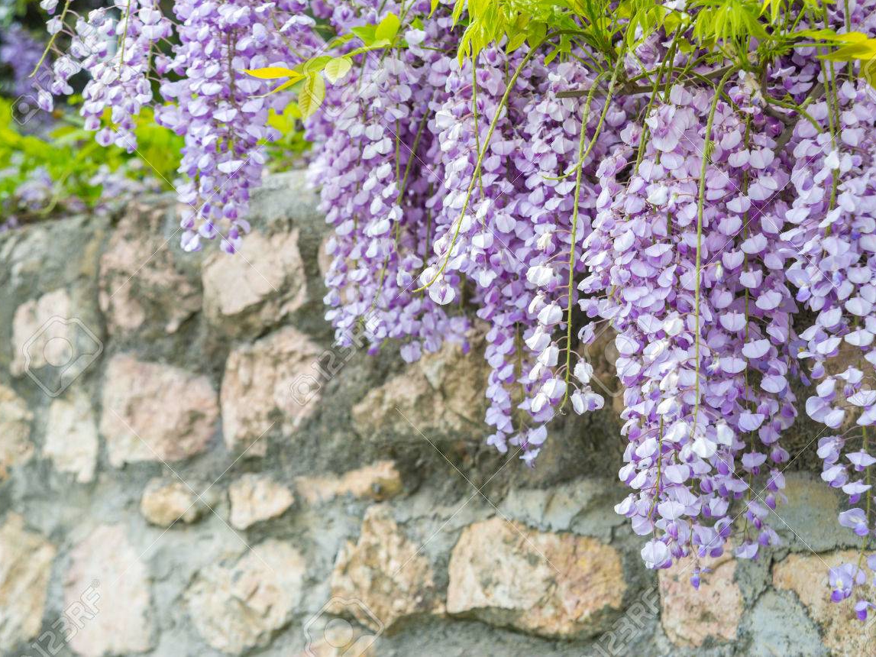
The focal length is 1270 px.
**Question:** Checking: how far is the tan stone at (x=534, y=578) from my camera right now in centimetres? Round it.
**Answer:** 102cm

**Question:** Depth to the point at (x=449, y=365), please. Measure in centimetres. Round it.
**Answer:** 107cm

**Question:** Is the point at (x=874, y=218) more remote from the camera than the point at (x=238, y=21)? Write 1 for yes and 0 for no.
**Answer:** 0

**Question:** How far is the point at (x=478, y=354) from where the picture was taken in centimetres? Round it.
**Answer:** 105cm

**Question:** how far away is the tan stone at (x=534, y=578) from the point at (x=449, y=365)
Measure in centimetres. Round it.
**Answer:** 19cm

